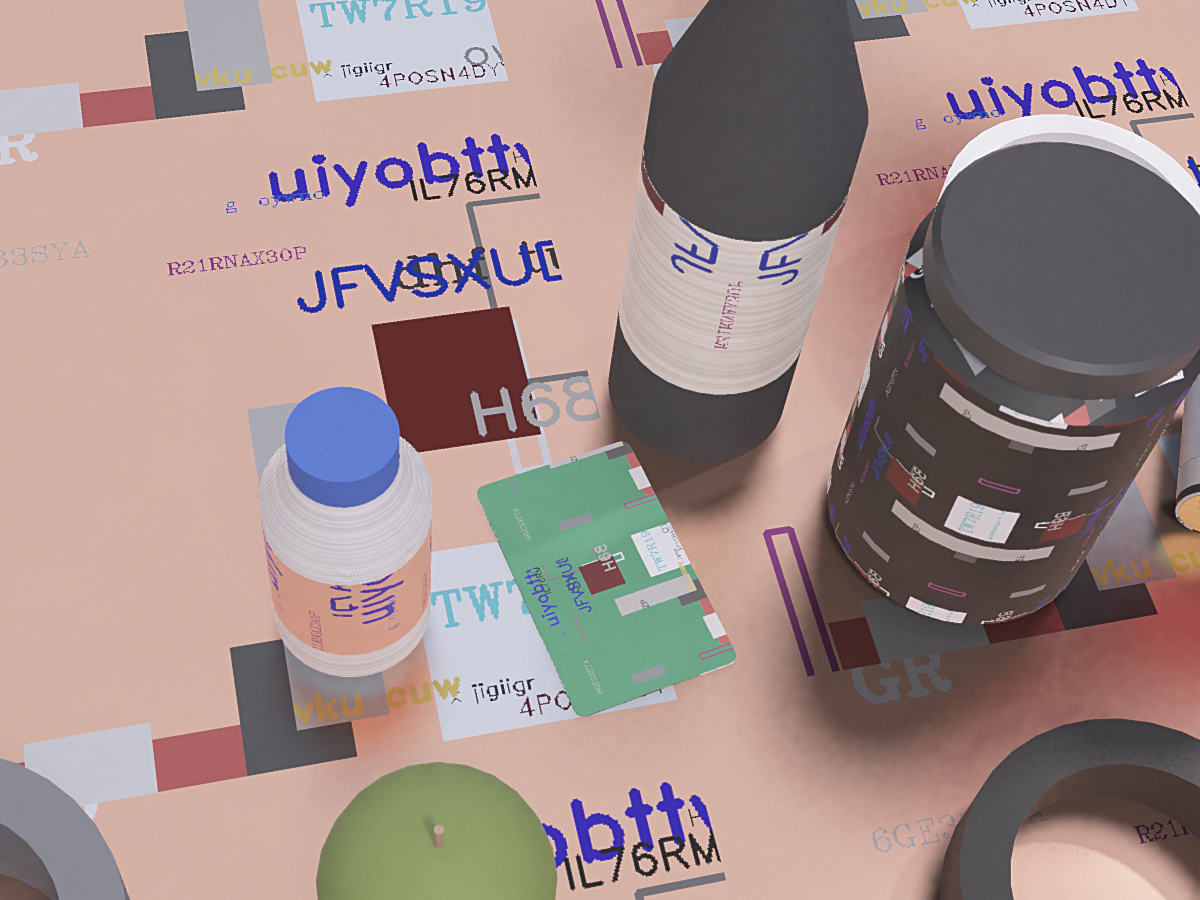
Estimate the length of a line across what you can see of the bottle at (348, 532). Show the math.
Physical span ≈ 4.6 cm
Endpoints: (263, 532), (431, 532)
Apparent span = 431 − 263 = 168 px
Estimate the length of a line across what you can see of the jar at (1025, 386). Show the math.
Physical span ≈ 8.2 cm
Endpoints: (878, 334), (1161, 434)
Apparent span = √((1161 − 878)² + (434 − 334)²) = 300 px
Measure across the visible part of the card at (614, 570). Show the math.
Physical span ≈ 5.3 cm
Endpoints: (529, 610), (678, 542)
Apparent span = √((678 − 529)² + (610 − 542)²) = 164 px
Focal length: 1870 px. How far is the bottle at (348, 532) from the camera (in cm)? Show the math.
Distance = focal length × physical span ÷ apparent span = 1870 × 4.6 ÷ 168 = 51.2 cm
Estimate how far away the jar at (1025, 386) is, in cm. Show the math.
Distance = focal length × physical span ÷ apparent span = 1870 × 8.2 ÷ 300 = 51.1 cm
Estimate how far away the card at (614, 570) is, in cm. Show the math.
Distance = focal length × physical span ÷ apparent span = 1870 × 5.3 ÷ 164 = 60.4 cm
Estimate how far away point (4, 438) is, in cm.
59.5
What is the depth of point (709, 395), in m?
0.580
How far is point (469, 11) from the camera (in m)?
0.714
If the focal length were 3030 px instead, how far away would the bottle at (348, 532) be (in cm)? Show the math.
Distance = focal length × physical span ÷ apparent span = 3030 × 4.6 ÷ 168 = 83.0 cm
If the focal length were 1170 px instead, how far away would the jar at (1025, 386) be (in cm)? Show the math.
Distance = focal length × physical span ÷ apparent span = 1170 × 8.2 ÷ 300 = 32.0 cm
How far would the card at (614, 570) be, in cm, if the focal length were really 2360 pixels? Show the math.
Distance = focal length × physical span ÷ apparent span = 2360 × 5.3 ÷ 164 = 76.3 cm
